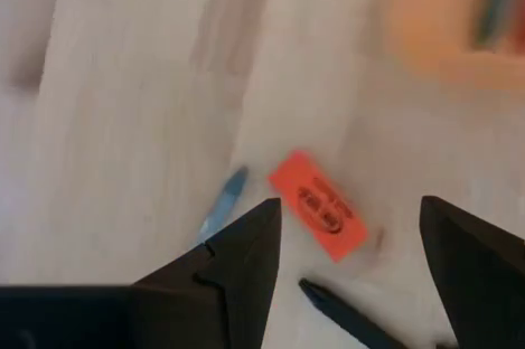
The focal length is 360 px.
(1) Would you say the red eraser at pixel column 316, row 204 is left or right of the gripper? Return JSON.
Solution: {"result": "left"}
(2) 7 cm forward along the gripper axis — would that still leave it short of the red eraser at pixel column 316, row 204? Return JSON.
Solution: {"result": false}
